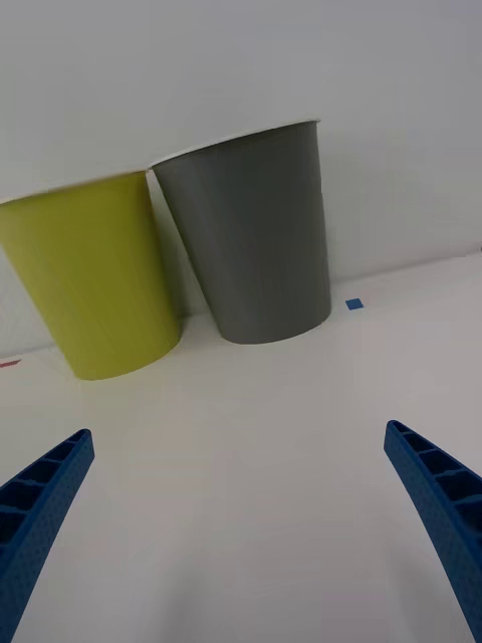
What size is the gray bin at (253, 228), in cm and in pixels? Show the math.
True span ≈ 22.8 cm
Opposite edges: (233, 138), (289, 336)
Apparent span = √((289 - 233)² + (336 - 138)²) = 206 px
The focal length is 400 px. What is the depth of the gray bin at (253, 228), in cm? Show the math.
Distance from the camera = focal length × true span / apparent span = 400 × 22.8 / 206 = 44.3 cm
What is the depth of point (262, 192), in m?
0.407
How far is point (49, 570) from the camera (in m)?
0.242
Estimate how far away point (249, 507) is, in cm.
24.9
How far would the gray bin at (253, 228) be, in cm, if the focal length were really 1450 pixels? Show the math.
Distance from the camera = focal length × true span / apparent span = 1450 × 22.8 / 206 = 160.5 cm
